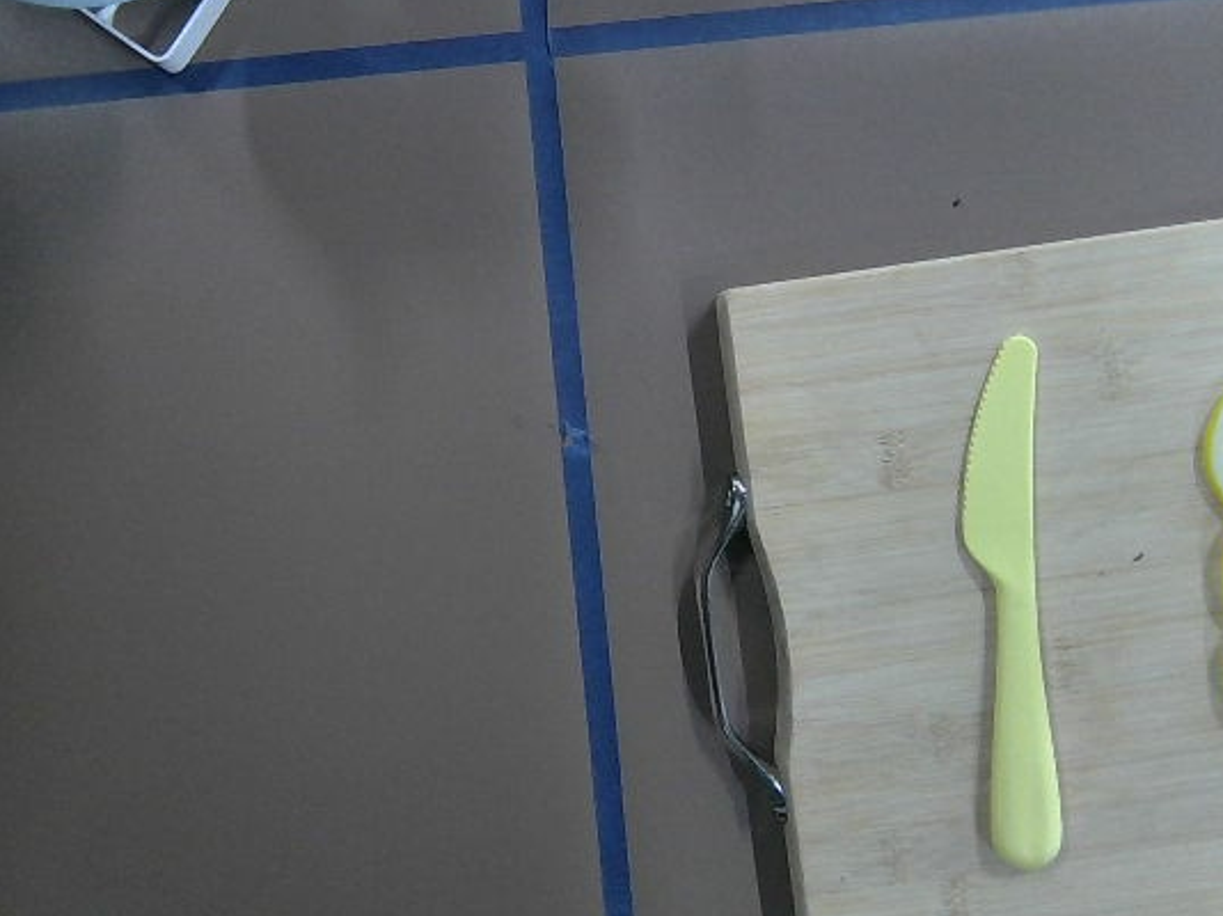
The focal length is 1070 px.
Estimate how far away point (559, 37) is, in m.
0.36
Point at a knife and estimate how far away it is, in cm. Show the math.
Pixel: (997, 511)
Opposite edges: (994, 357), (1021, 869)
Apparent span = √((1021 - 994)² + (869 - 357)²) = 513 px
Actual span ≈ 17.2 cm
Depth = focal length · actual span / apparent span = 1070 · 17.2 / 513 = 35.9 cm
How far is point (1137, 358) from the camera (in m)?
0.35
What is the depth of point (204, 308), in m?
0.36
